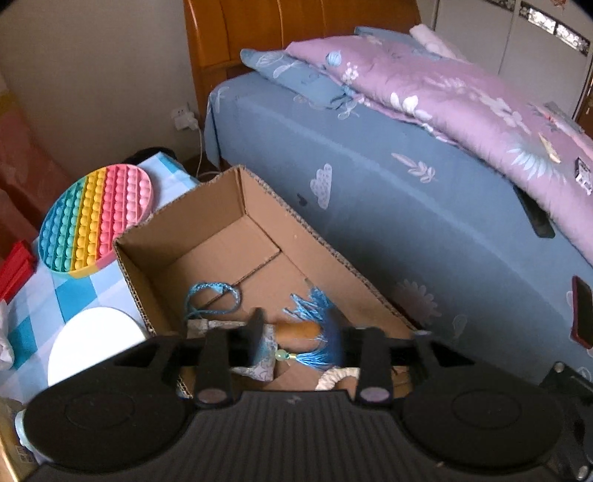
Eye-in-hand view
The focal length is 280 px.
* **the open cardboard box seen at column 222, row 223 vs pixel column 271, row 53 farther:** Pixel column 271, row 53
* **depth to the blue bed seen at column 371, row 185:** 23 inches
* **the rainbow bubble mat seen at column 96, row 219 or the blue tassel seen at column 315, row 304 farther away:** The rainbow bubble mat
